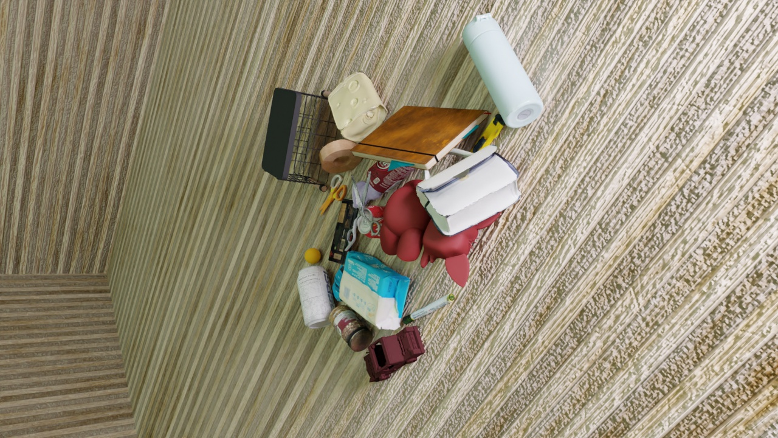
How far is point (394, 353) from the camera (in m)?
1.090
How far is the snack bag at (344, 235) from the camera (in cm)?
128.9
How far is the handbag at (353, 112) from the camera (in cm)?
123.7
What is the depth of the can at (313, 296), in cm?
133.8
